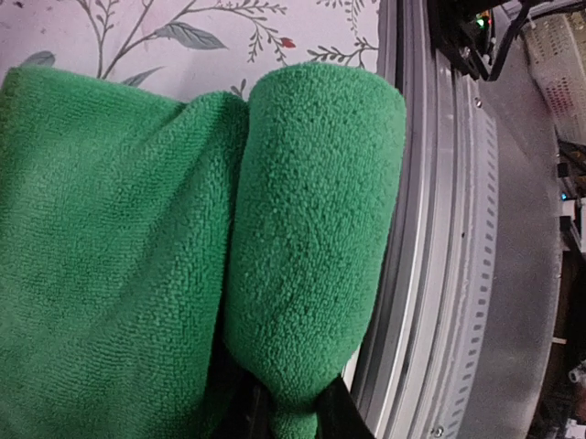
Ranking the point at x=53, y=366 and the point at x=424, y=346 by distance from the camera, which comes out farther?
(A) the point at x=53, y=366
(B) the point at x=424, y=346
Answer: B
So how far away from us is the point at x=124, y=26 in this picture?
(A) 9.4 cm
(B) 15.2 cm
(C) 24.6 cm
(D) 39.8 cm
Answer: A
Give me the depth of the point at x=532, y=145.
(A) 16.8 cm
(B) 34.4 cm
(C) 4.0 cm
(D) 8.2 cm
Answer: B
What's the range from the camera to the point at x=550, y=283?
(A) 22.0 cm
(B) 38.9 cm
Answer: B
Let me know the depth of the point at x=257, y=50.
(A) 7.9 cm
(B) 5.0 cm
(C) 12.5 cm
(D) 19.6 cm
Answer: C
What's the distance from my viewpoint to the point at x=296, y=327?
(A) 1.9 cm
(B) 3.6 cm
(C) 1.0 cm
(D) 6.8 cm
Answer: D
